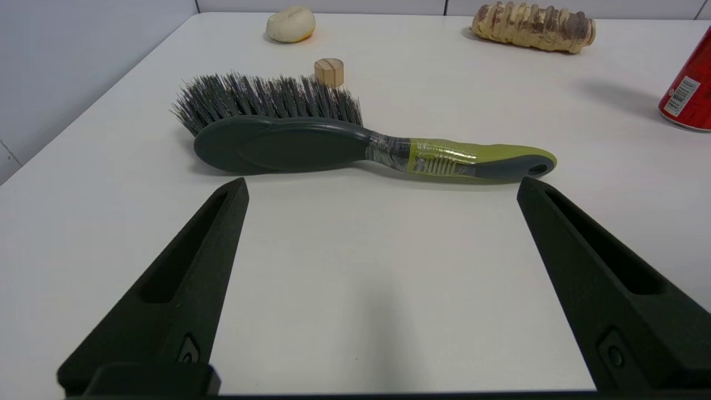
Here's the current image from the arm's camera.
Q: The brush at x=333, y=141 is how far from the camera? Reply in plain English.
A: The depth is 269 mm.
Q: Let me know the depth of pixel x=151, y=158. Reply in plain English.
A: About 302 mm from the camera.
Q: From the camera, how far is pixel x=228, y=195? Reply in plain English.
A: That's 106 mm.
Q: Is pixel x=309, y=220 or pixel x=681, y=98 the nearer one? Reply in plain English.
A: It looks like pixel x=309, y=220 is nearer.
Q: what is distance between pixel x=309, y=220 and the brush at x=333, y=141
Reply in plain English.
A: About 63 mm.
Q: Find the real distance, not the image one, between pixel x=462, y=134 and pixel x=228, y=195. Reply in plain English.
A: Roughly 269 mm in a straight line.
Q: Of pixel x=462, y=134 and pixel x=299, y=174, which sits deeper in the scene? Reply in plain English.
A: I'd go with pixel x=462, y=134.
